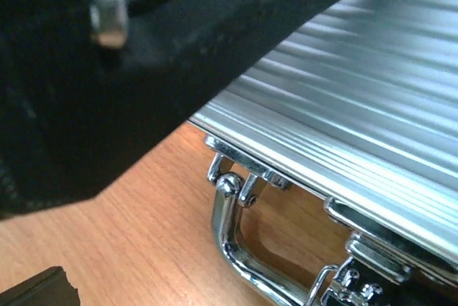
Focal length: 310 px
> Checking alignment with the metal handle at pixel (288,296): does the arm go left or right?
Right.
